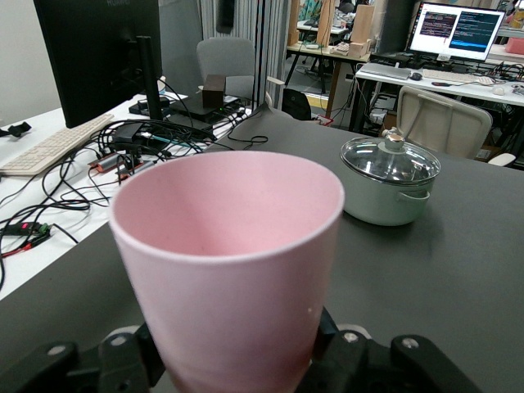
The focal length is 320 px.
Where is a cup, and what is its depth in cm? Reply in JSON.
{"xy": [229, 262], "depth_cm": 7.2}
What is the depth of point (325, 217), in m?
0.11
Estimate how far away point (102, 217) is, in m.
0.75
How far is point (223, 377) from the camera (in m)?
0.10
